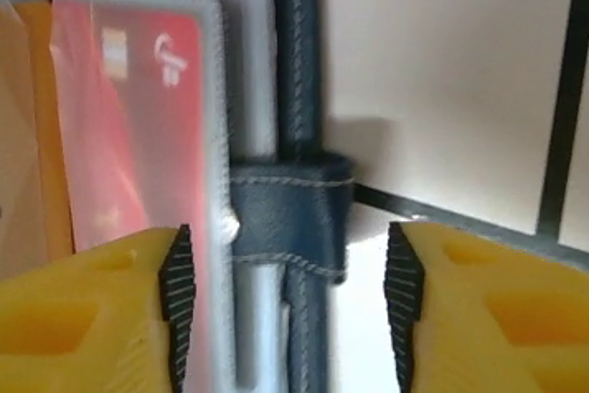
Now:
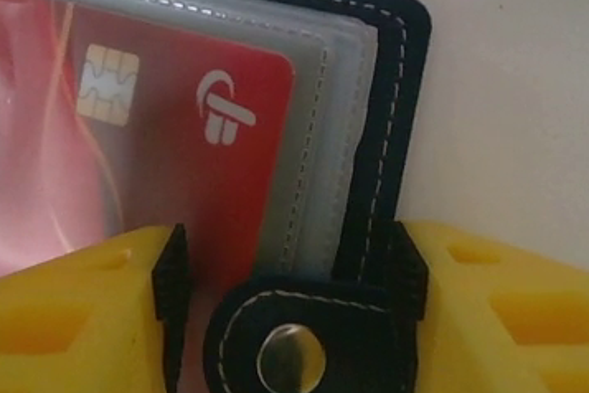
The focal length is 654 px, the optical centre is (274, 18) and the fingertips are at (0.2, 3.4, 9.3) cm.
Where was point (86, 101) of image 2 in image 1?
[107, 68]
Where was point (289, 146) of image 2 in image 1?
[207, 79]
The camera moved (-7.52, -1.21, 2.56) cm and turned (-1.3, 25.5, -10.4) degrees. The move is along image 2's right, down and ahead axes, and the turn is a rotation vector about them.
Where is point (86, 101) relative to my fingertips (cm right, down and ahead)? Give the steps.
Match in image 1: (107, 68)
Lens distortion: small
Without the rotation = (107, 68) rotated by (1.3, -25.5, 10.4) degrees = (-277, -6)
Shift in x = -277 - 86 = -363 px
Pixels from centre = -277 - 274 = -551 px
Depth = (focal length * move right - pixels from centre * move ahead) / shift = (654 * (-7.52) - (-551) * 2.56) / (-363) = (-4918.08 - (-1410.56)) / (-363) = -3507.52 / (-363) = 9.7 cm
Right of the camera = (x - centre x) * depth / focal length = (86 - 274) * 9.7 / 654 = -2.8 cm
Down from the camera = (y - centre y) * depth / focal length = (101 - 18) * 9.7 / 654 = 1.2 cm
From the fingertips = (right, down, depth) - fingertips = (-2.8, 1.2, 9.7) - (0.2, 3.4, 9.3) = (-3.0, -2.2, 0.4) cm
Between the fingers? no
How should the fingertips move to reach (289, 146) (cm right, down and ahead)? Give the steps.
Match in image 1: (207, 79)
Lens distortion: small
Without the rotation = (207, 79) rotated by (1.3, -25.5, 10.4) degrees = (-133, 28)
Shift in x = -133 - 289 = -422 px
Pixels from centre = -133 - 274 = -407 px
Depth = (focal length * move right - pixels from centre * move ahead) / shift = (654 * (-7.52) - (-407) * 2.56) / (-422) = (-4918.08 - (-1041.92)) / (-422) = -3876.16 / (-422) = 9.2 cm
Right of the camera = (x - centre x) * depth / focal length = (289 - 274) * 9.2 / 654 = 0.2 cm
Down from the camera = (y - centre y) * depth / focal length = (146 - 18) * 9.2 / 654 = 1.8 cm
From the fingertips = (right, down, depth) - fingertips = (0.2, 1.8, 9.2) - (0.2, 3.4, 9.3) = (0.0, -1.6, -0.1) cm
Between the fingers? maybe
